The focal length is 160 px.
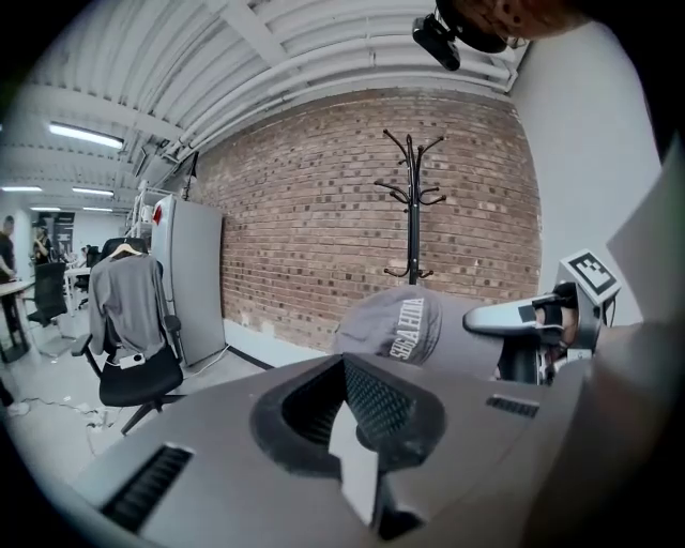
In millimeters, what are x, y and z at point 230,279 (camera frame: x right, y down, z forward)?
(-1175, 68, 1493)

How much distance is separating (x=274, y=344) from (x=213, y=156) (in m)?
2.523

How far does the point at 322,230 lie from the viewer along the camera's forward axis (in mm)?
1148

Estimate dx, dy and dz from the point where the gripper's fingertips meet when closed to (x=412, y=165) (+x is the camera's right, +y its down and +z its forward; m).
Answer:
(0.328, -0.578, 0.554)

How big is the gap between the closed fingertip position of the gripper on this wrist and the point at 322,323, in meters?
1.153

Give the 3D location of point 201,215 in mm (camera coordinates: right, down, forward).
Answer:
(-1326, -543, 1185)

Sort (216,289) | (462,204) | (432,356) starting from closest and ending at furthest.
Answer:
(432,356) < (462,204) < (216,289)

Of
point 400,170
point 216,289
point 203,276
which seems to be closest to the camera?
point 400,170

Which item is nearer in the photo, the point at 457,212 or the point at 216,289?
the point at 457,212

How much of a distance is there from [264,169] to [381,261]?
4.443 ft

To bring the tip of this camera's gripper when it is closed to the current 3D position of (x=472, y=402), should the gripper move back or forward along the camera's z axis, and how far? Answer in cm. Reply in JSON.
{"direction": "back", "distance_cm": 6.6}

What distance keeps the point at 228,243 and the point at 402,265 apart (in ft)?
5.487

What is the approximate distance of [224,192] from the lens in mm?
1475

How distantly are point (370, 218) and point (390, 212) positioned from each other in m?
0.134

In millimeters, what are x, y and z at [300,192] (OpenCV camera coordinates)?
(-340, -646, 1182)

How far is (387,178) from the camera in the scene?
98.2cm

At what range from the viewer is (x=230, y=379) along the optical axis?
3.739 ft

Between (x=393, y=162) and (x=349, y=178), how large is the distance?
12.90 inches

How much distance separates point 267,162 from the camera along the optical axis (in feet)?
4.169

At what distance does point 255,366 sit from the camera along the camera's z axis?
1390mm

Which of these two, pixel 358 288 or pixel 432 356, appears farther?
pixel 358 288

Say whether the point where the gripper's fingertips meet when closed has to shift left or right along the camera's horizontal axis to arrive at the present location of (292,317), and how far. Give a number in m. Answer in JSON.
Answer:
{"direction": "left", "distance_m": 0.425}

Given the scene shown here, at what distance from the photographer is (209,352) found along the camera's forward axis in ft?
4.368

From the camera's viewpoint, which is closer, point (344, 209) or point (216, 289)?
point (344, 209)

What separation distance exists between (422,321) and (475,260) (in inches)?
40.34

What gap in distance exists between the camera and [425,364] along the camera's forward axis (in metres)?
0.172

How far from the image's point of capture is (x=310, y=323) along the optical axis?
1233 mm
